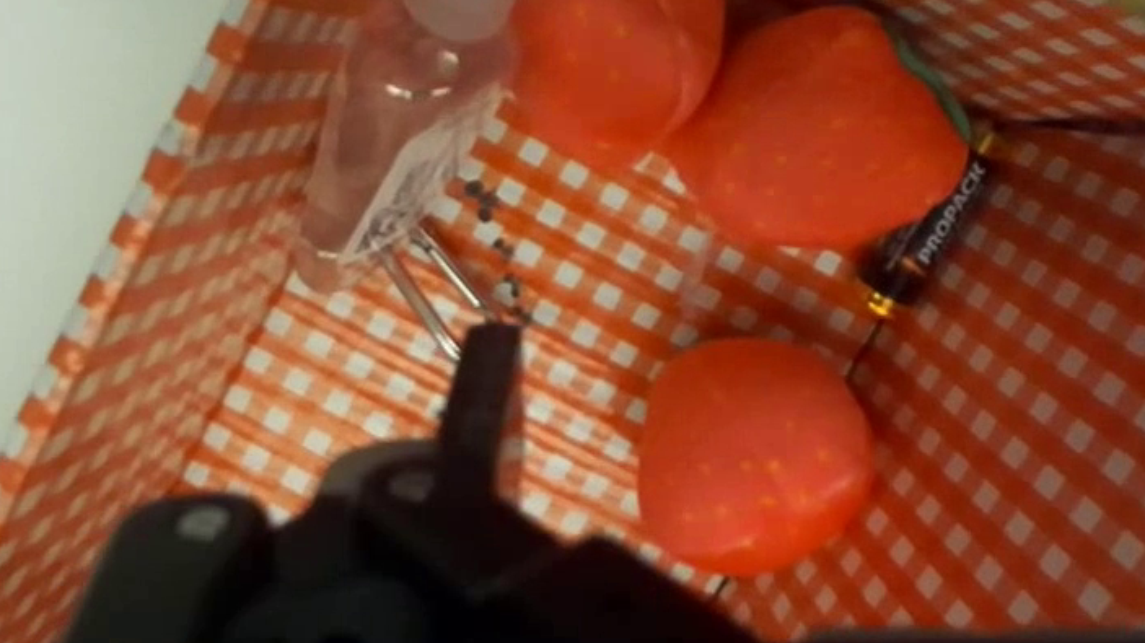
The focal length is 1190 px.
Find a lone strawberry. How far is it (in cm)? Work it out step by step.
Location: (754, 456)
Edge pixels: (637, 457), (873, 457)
Span in pixels = 873 - 637 = 236 px
Actual span ≈ 4.9 cm
Distance = focal length × actual span / span in pixels = 1190 × 4.9 / 236 = 24.7 cm
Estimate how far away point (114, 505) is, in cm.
23.5
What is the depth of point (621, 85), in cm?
22.3
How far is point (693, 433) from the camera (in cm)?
24.6
